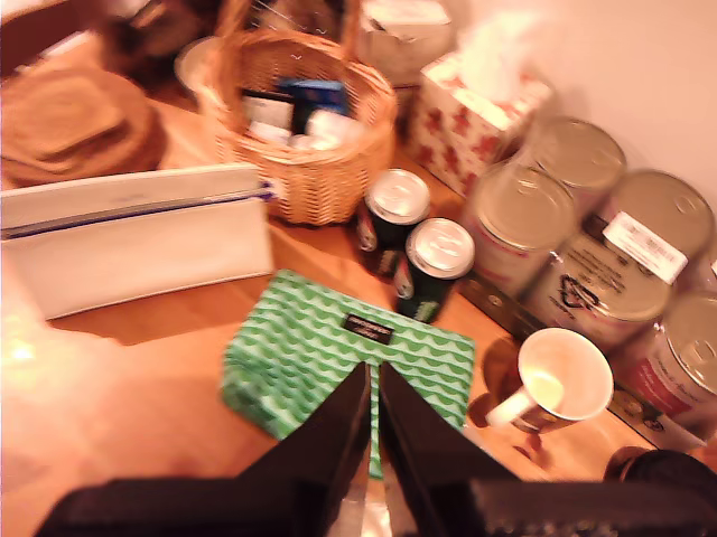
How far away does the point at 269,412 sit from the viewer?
0.429 metres

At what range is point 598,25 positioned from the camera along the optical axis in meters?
0.502

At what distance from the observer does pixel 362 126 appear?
1.907 ft

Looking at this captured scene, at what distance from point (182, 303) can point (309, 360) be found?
15.0 cm

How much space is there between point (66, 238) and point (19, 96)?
0.813 ft

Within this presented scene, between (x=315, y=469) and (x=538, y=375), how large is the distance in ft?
1.541

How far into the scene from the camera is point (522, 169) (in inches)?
19.75

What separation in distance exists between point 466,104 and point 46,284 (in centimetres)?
44.6

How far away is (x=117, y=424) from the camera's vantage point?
45.2 cm

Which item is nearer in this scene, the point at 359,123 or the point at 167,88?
the point at 359,123

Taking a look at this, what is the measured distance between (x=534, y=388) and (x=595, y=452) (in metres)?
0.079

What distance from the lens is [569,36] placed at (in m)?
0.529

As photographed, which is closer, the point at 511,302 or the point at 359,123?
the point at 511,302

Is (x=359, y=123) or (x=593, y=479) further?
(x=359, y=123)

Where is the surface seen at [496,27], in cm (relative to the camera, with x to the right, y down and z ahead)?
(13.5, -25.2, 52.7)

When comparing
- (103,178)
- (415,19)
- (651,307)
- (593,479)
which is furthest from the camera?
(415,19)

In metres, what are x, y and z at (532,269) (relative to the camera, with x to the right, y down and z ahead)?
(0.159, -0.002, 0.484)

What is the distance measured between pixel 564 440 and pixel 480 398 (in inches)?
3.42

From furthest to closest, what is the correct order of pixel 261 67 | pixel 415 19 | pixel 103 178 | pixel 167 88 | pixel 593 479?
pixel 167 88 → pixel 261 67 → pixel 415 19 → pixel 593 479 → pixel 103 178

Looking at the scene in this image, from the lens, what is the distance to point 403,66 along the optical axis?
577 mm

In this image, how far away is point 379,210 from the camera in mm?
474

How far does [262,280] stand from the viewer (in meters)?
0.545

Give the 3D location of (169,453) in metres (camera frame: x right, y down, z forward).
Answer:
(-0.171, 0.160, 0.445)
